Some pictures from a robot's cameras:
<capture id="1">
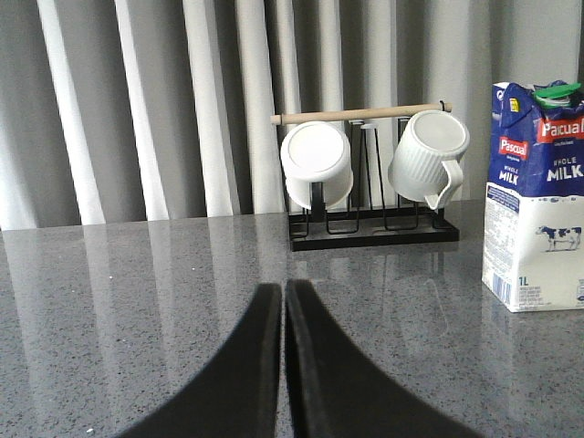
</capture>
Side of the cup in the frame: right.
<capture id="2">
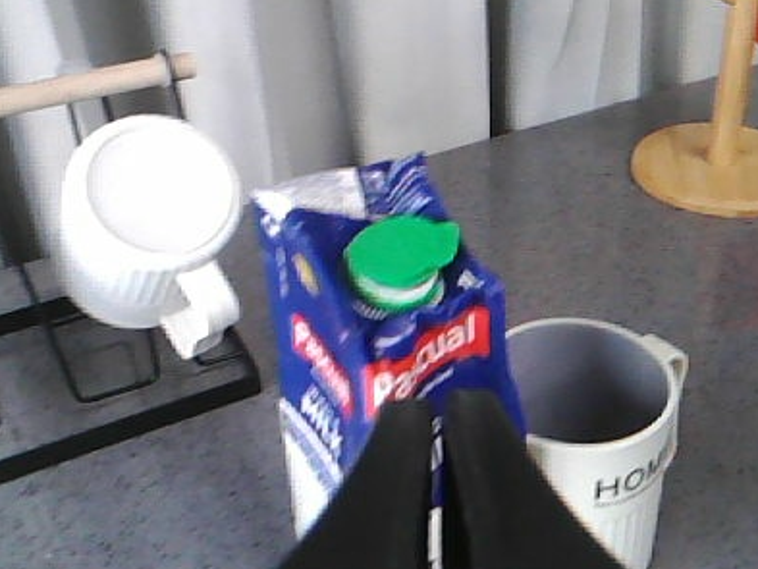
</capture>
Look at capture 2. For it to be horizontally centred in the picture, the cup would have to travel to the right.
